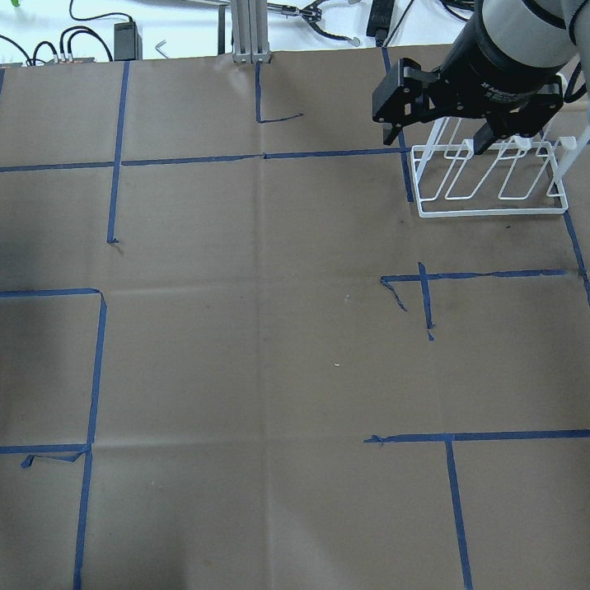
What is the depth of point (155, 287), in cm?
89.5
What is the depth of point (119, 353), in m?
0.852
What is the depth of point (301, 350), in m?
0.836
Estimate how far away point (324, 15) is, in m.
1.212
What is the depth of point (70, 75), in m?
1.088
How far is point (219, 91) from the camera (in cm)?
104.6
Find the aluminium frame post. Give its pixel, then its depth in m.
(250, 23), 0.991 m
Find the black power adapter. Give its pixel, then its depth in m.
(128, 44), 1.194 m
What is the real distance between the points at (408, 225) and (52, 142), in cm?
63.4
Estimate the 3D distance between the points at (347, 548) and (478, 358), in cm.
32.0
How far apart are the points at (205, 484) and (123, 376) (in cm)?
19.5
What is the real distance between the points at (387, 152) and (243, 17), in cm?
33.5
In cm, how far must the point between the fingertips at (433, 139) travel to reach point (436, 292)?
34.5
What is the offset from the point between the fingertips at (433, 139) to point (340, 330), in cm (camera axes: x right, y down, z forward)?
-4.7, 20.6, 27.7
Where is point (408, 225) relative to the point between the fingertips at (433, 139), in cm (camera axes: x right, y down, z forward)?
7.1, 4.4, 34.3
